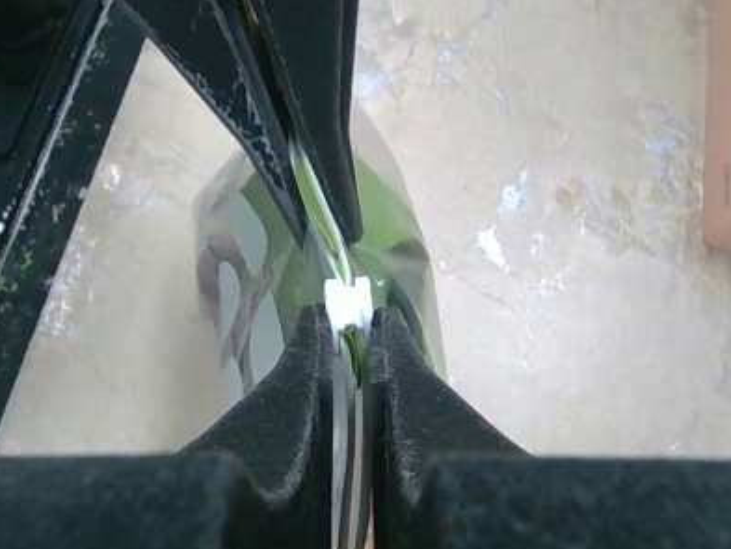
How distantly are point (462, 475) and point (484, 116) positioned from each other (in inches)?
18.59

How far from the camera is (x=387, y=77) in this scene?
486 millimetres

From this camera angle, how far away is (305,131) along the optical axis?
0.510 ft

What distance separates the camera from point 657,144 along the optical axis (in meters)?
0.498

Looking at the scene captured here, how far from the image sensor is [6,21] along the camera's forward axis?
0.421 metres

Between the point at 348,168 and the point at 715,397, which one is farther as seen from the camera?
the point at 715,397

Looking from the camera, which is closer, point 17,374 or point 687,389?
point 17,374

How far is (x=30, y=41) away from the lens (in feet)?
1.461

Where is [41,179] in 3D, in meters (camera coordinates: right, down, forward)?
(-0.199, -0.058, 0.444)

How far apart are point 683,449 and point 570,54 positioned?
0.273 metres

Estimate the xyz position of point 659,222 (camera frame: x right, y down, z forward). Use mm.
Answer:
(193, -34, 479)

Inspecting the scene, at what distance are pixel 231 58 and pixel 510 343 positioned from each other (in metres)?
0.333

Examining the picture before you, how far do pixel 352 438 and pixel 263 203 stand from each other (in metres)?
0.105

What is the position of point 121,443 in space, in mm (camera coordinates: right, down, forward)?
(-132, 91, 397)

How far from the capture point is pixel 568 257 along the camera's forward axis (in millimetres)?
463

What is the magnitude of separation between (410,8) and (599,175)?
175 mm

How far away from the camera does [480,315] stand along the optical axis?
0.445m

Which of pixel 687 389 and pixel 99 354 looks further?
pixel 687 389

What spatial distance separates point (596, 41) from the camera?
20.36 inches

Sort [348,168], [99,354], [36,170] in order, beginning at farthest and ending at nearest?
1. [36,170]
2. [99,354]
3. [348,168]

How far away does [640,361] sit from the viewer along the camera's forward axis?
0.449 meters

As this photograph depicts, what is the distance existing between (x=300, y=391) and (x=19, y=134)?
40.3 centimetres

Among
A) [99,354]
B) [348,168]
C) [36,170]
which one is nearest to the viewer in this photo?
[348,168]
